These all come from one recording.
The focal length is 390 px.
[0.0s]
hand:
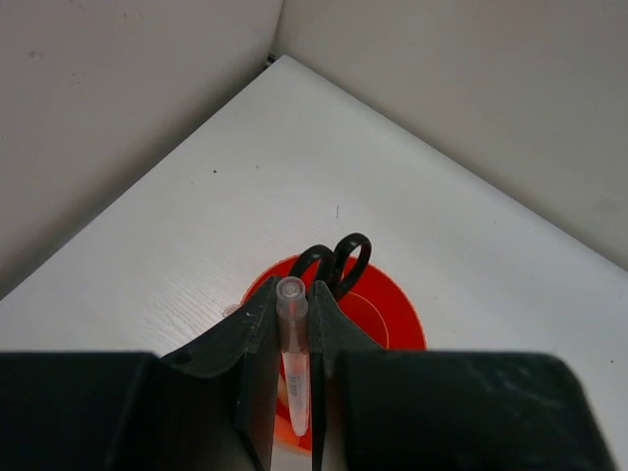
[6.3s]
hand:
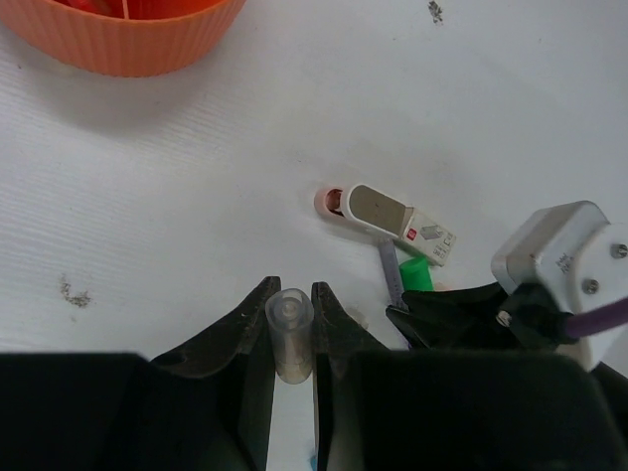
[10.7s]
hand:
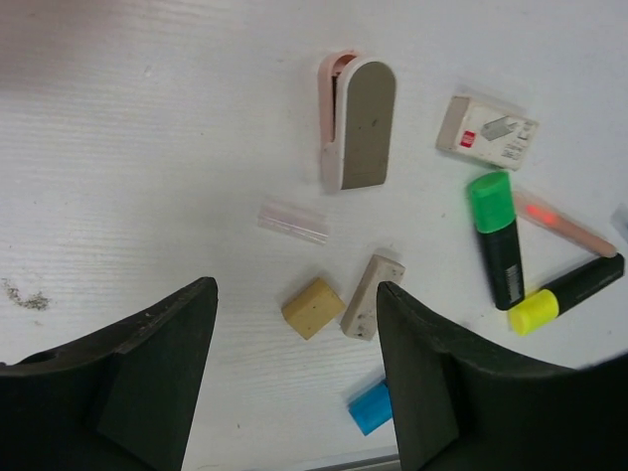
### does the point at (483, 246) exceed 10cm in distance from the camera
yes

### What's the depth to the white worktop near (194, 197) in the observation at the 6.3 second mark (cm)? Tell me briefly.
Maybe 25.6cm.

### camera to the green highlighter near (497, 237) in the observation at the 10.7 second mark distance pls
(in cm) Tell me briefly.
Estimated at 24.9cm.

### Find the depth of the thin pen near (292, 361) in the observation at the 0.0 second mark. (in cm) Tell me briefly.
About 13.7cm.

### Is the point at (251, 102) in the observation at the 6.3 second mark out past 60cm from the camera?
no

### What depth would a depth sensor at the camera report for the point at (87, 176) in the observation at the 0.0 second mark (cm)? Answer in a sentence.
It's roughly 36.5cm from the lens.

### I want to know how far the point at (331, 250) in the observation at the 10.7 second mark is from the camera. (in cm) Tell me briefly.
Close to 23.1cm.

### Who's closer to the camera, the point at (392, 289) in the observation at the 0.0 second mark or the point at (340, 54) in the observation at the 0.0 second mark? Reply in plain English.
Should be the point at (392, 289) in the observation at the 0.0 second mark.

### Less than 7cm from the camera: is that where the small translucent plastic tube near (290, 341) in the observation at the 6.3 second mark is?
no

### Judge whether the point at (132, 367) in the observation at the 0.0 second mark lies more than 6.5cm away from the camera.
no

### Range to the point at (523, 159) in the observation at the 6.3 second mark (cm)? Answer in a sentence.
The point at (523, 159) in the observation at the 6.3 second mark sits about 39.6cm away.

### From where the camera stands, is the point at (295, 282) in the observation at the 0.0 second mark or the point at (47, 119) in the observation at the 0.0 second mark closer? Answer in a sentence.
The point at (295, 282) in the observation at the 0.0 second mark is nearer.

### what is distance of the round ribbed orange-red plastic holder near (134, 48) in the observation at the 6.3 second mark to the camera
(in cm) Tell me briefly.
Maybe 17.4cm.

